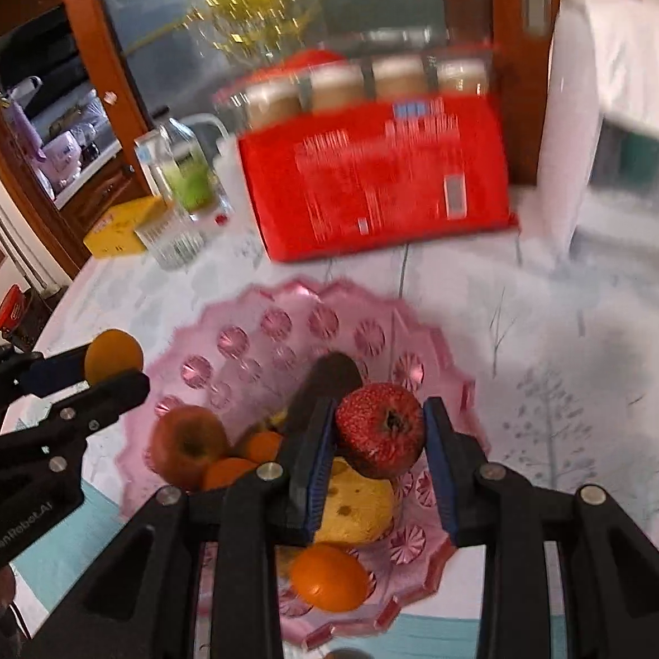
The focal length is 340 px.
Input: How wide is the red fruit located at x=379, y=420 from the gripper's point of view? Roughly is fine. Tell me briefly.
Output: 3 cm wide.
